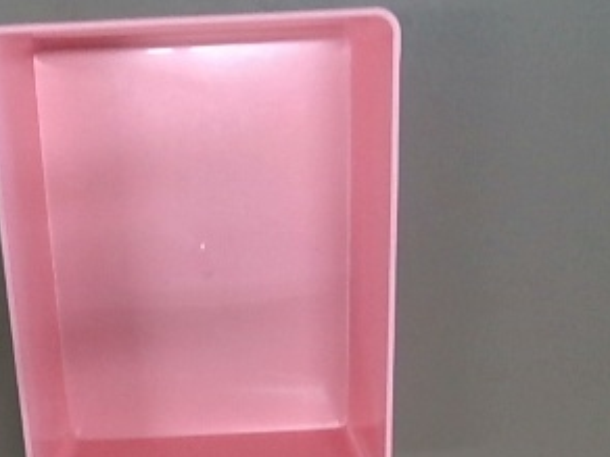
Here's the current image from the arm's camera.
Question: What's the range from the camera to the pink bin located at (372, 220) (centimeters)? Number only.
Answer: 54.3

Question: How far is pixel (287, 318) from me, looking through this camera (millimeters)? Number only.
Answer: 609

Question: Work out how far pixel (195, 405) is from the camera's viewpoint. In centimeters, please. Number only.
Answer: 61.6

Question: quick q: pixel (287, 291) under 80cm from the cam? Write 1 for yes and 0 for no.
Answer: 1

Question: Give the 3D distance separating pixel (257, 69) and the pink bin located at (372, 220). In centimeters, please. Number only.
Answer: 13.2

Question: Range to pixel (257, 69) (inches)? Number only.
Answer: 22.3

